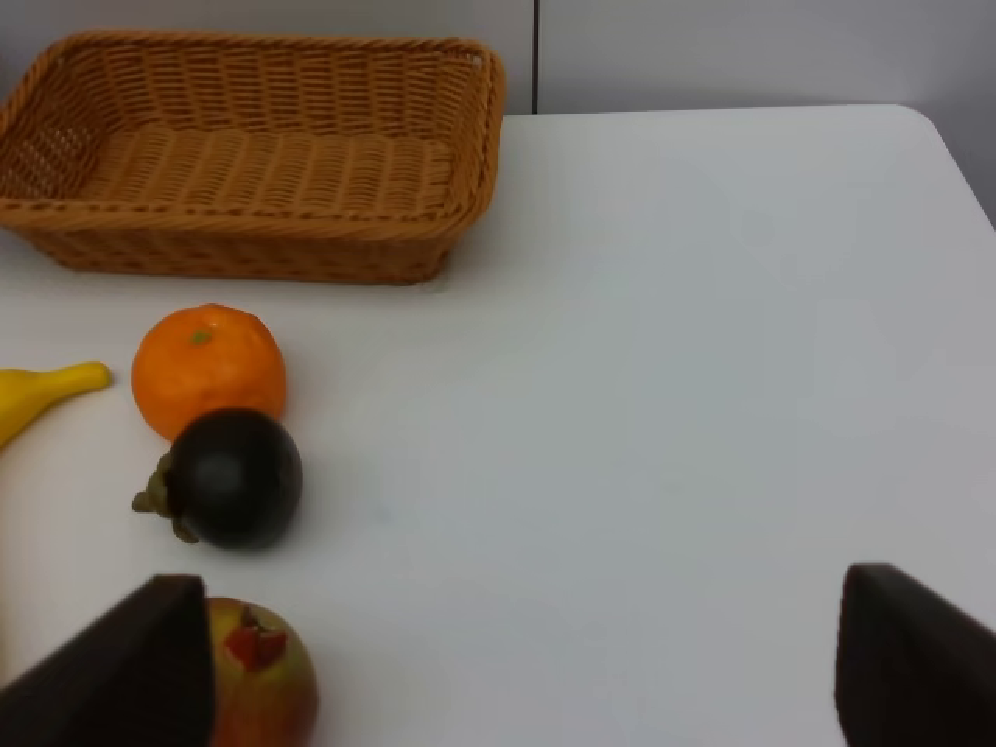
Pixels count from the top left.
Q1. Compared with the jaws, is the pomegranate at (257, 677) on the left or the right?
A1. left

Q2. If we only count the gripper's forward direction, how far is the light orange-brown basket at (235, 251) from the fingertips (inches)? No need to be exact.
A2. approximately 16 in

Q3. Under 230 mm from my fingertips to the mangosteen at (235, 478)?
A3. no

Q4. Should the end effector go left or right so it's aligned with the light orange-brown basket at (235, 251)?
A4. left

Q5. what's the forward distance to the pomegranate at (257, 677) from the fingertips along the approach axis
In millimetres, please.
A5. approximately 159 mm

